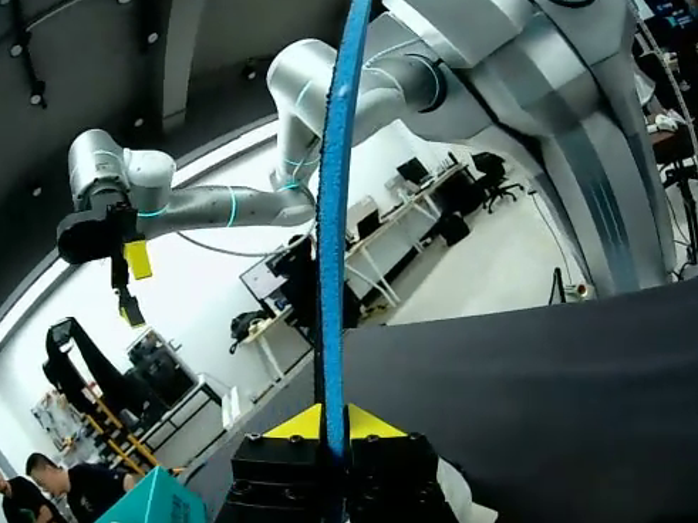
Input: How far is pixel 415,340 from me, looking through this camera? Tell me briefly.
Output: Seen from the camera, pixel 415,340 lies at a depth of 61 cm.
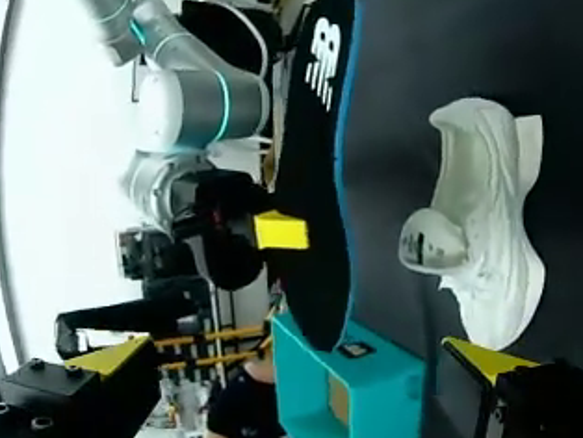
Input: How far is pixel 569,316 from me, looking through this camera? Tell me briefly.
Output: Seen from the camera, pixel 569,316 lies at a depth of 33 cm.
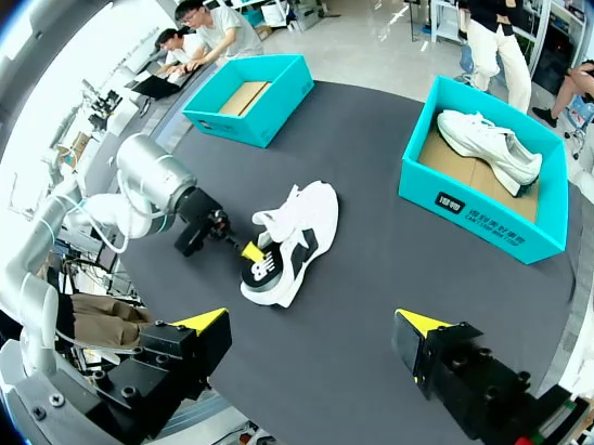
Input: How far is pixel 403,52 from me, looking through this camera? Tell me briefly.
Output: Seen from the camera, pixel 403,52 lies at a depth of 166 cm.
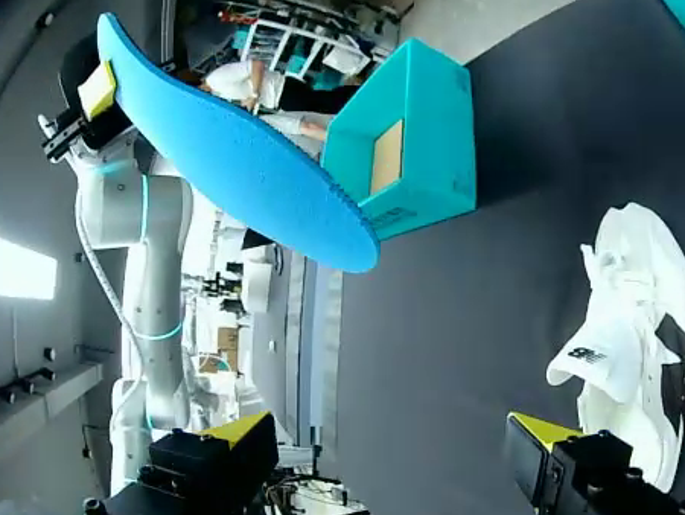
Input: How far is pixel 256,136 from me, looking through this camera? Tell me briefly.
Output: Seen from the camera, pixel 256,136 lies at a depth of 13 cm.
